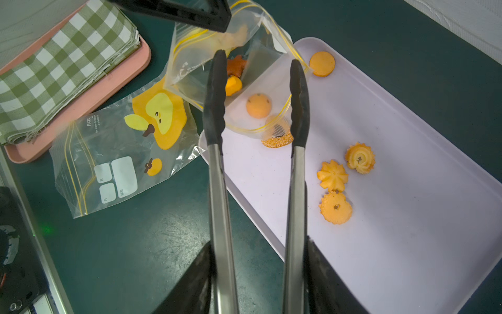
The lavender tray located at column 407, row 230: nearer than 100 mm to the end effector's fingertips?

no

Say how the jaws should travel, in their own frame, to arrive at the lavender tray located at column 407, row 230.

right by 199 mm; down by 105 mm; forward by 107 mm

